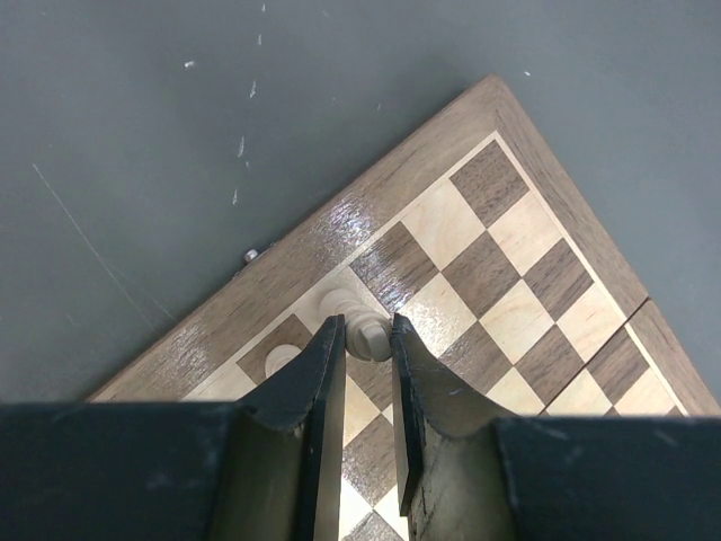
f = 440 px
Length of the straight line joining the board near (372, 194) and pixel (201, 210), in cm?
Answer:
Estimated: 7.7cm.
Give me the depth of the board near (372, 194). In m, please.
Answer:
0.192m from the camera.
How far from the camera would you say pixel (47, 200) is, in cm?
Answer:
The camera is 18.1cm from pixel (47, 200).
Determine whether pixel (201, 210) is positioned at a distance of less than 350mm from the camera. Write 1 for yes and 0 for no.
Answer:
1
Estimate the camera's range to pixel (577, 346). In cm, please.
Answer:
Maybe 22.1cm.
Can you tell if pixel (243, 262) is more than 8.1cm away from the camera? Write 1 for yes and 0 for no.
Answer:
1
